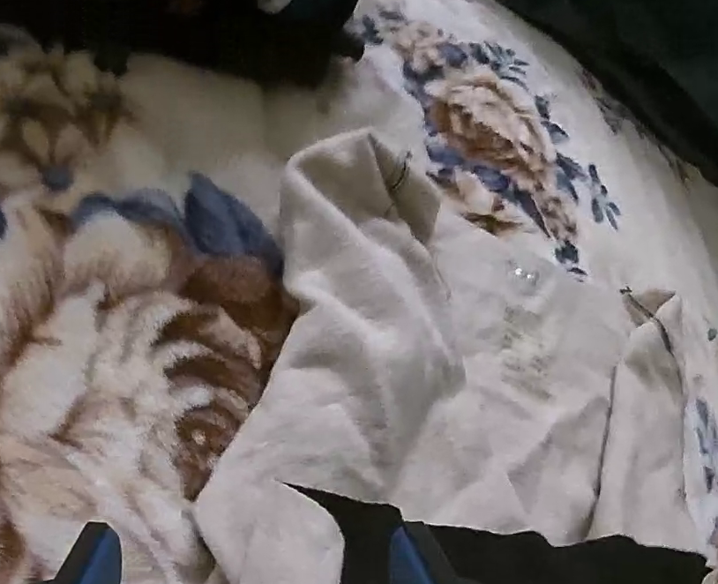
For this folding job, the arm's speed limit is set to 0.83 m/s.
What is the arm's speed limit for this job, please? 0.83 m/s
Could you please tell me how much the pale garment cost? Can't tell from the photo.
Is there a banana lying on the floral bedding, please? No, there is no banana on the bedding.
How far away from the viewer does the beige garment at [424, 355] sit, in millimetres? Number only. 189
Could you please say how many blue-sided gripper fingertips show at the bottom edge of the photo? There are two gripper fingertips showing.
Could you work out the distance between pixel [484, 355] and the beige garment at [424, 355], in millimetres? Number only. 53
